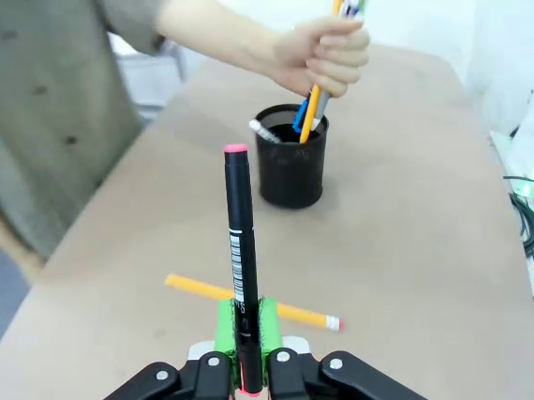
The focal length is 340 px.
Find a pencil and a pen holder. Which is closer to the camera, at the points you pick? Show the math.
Pencil: pixel (295, 314), depth ≈ 31.4 cm
Pen holder: pixel (291, 166), depth ≈ 35.5 cm
Depths: 31.4 < 35.5
Answer: pencil
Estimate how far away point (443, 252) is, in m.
0.34
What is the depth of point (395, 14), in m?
1.23
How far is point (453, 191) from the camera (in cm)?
39.0
